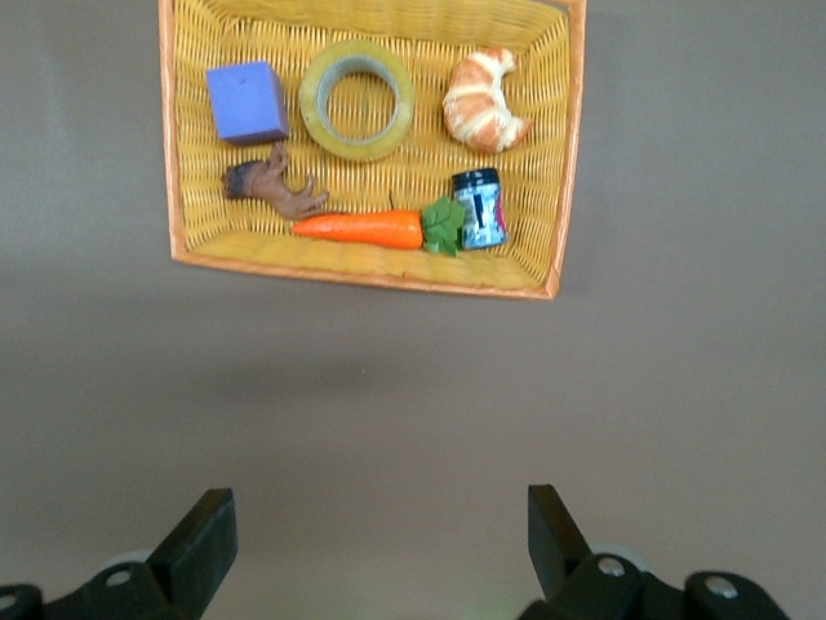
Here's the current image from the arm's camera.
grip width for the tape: 11 cm.
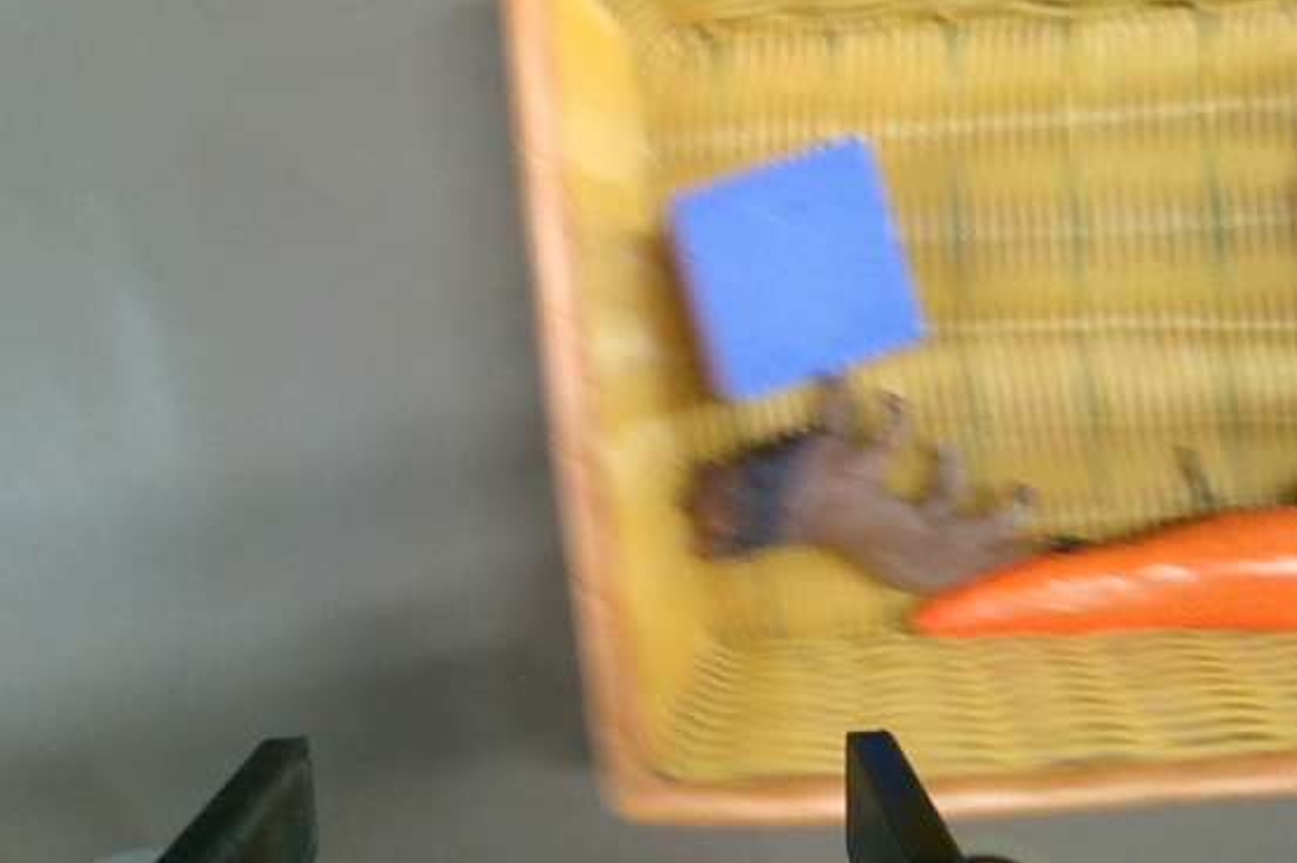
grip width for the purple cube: 6 cm.
